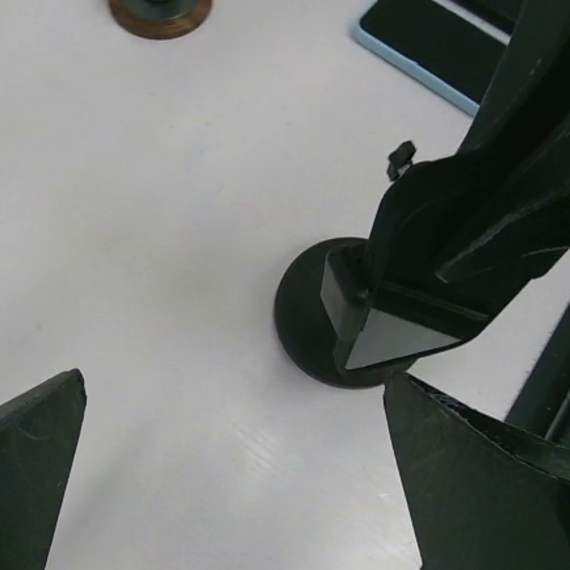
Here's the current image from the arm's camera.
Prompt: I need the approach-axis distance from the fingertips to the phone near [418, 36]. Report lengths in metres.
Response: about 0.395 m

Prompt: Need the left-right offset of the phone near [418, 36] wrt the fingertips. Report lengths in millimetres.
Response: right 157 mm

